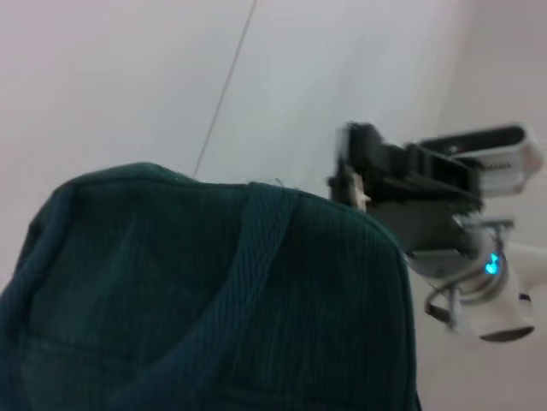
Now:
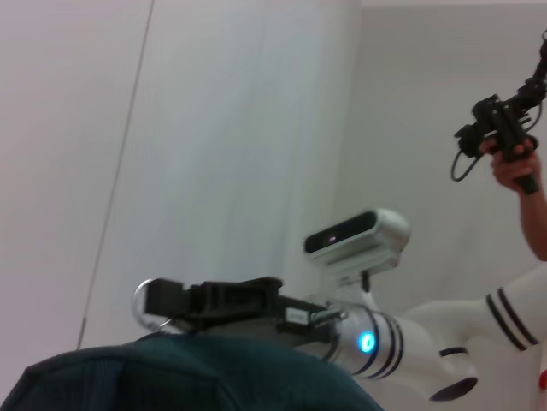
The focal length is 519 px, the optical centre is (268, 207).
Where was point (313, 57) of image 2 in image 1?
[429, 16]
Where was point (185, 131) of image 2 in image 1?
[290, 71]
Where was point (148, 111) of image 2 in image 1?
[258, 44]
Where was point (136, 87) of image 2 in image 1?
[250, 17]
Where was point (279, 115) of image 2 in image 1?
[383, 71]
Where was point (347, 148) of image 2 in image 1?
[447, 120]
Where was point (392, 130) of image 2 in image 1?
[500, 107]
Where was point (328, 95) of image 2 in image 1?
[438, 60]
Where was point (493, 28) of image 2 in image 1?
out of view
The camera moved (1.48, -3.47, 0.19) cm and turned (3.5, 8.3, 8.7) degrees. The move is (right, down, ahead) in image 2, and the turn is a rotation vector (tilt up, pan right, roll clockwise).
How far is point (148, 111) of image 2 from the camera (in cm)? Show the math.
In image 1: (258, 44)
Lens distortion: small
Without the rotation = (258, 44) rotated by (-3.5, -8.3, -8.7) degrees = (161, 85)
Disparity in y = 85 - 111 = -26 px
Pixels from centre = 85 - 207 = -122 px
Depth = (focal length * move down - pixels from centre * move ahead) / disparity = (519 * (-3.47) - (-122) * 0.19) / (-26) = (-1800.93 - (-23.18)) / (-26) = -1777.75 / (-26) = 68.4 cm
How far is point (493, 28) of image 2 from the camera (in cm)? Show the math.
In image 1: out of view, so can't triangulate
Estimated depth ≈ 149.1 cm
